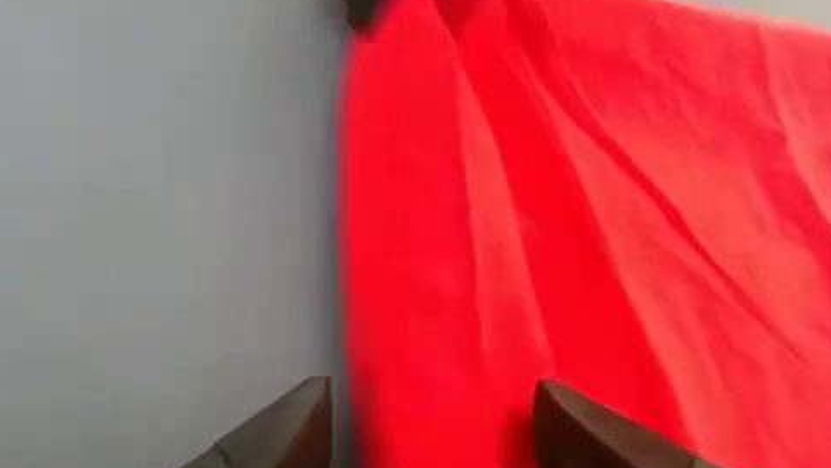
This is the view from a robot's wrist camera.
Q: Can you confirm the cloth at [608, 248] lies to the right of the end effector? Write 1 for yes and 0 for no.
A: 1
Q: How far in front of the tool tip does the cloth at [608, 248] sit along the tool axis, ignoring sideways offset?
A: 2.1 in along the approach axis.
